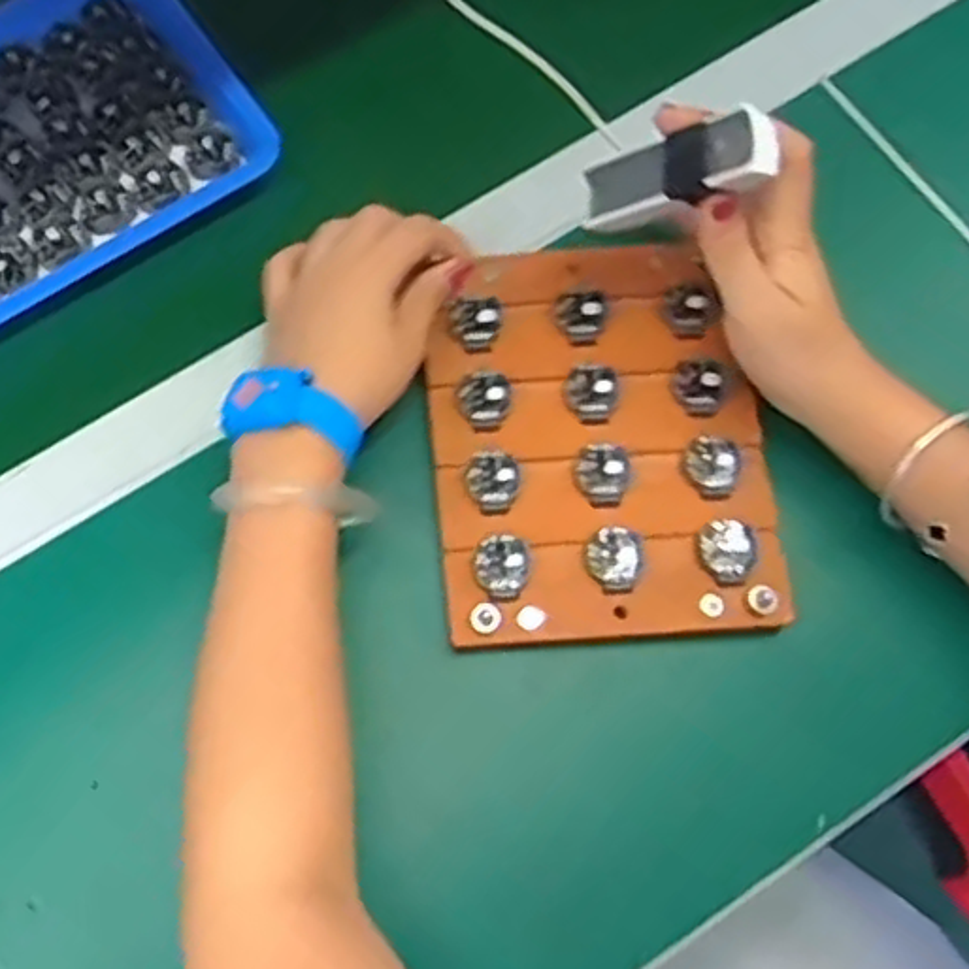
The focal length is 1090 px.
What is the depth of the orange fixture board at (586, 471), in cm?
49.7
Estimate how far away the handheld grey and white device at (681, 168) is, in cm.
43.5
